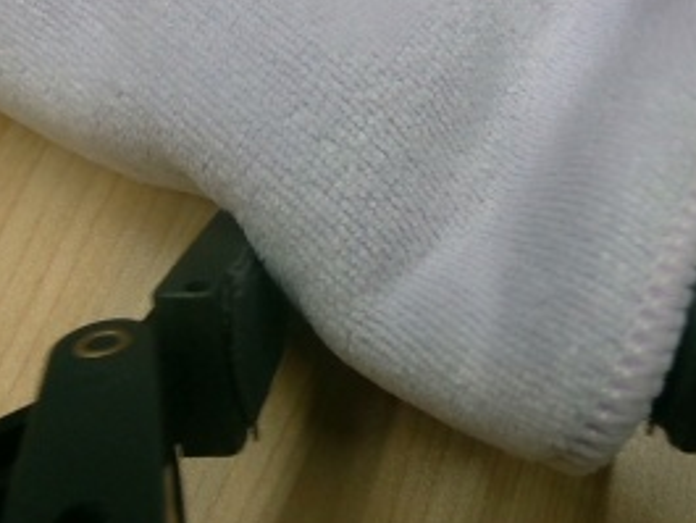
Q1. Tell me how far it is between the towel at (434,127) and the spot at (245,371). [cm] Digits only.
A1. 4.4

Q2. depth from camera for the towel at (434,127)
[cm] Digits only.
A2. 8.3

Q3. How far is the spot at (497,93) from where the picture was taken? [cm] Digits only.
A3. 8.6

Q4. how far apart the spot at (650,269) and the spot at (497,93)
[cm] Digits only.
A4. 3.5

